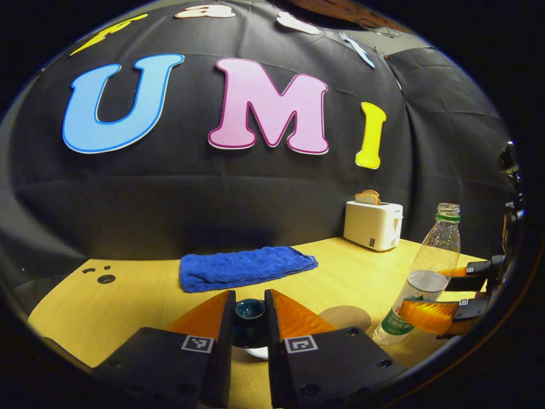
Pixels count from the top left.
**Question:** Camera-to-pixel (317, 328) range? Tell me briefly.
**Answer:** The depth of pixel (317, 328) is 0.079 meters.

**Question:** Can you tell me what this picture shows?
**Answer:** A wide-angle view past my gripper shows a light wooden table with several household items on it, in front of a black cloth hung with colourful letters.

**Question:** Please tell me whether pixel (150, 240) or pixel (341, 225) is farther from the camera. Use a full sentence.
**Answer:** When pixel (150, 240) and pixel (341, 225) are compared by camera distance, the farther is pixel (341, 225).

**Question:** How far away does the point at pixel (249, 309) sit from the point where this was shot? Use a full sentence.
**Answer:** The camera sees the point at pixel (249, 309) at a depth of 0.114 meters.

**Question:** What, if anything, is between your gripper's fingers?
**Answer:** A small, round, dark teal object.

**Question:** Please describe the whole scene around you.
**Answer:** I'm facing a light wooden table with a folded blue towel, a white toaster with bread in it, and a clear plastic bottle beside another orange-fingered gripper on the right. Behind the table hangs a black cloth with a blue U, a pink M and a yellow I on it. My own gripper has orange fingers and is at the bottom of the view.

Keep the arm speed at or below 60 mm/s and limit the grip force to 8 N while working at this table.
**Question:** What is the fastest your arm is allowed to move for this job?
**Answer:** My arm may move at up to 60 mm/s.

**Question:** how far the point at pixel (249, 309) from pixel (341, 225)
Use a full sentence.
**Answer:** distance from the point at pixel (249, 309) to pixel (341, 225) is roughly 0.621 meters

